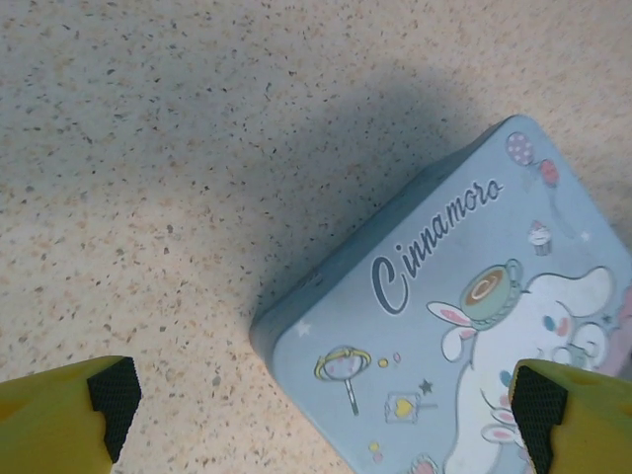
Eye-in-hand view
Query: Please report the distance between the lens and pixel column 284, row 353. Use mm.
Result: about 140 mm
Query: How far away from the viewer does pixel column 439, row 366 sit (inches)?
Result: about 6.1 in
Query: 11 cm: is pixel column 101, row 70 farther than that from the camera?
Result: yes
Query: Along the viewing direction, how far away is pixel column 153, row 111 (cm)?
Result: about 21.1 cm
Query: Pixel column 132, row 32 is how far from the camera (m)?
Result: about 0.214 m
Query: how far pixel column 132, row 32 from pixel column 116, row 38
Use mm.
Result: about 10 mm
